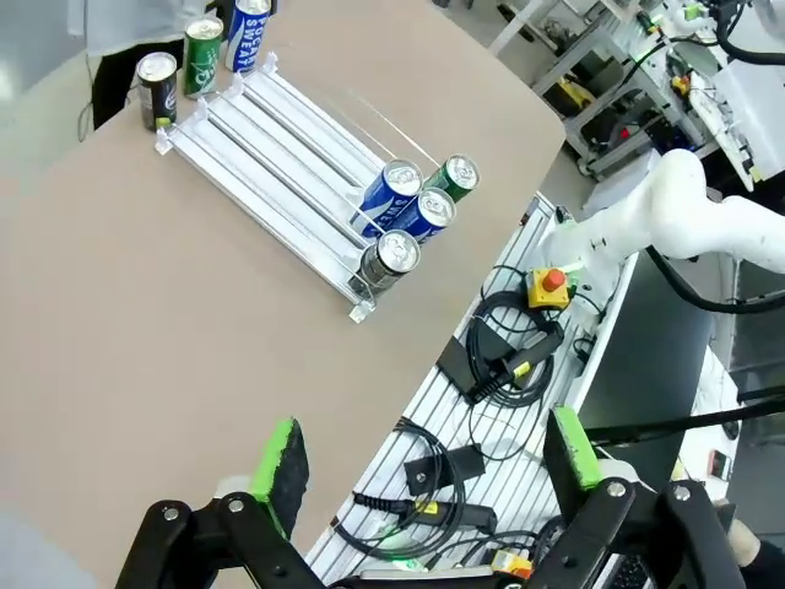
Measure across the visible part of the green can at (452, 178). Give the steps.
Real size ≈ 4.9 cm
Edges: (440, 166), (467, 193)
Size in the image = √((467 − 440)² + (193 − 166)²) = 38 px
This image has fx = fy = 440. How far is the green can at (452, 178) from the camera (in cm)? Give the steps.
Distance from the camera = focal length × real size / size in the image = 440 × 4.9 / 38 = 56.7 cm
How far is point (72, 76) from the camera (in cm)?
132.8
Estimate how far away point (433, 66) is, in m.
0.803
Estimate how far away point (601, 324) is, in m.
0.965
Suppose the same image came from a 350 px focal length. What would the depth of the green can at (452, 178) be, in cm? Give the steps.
Distance from the camera = focal length × real size / size in the image = 350 × 4.9 / 38 = 45.1 cm
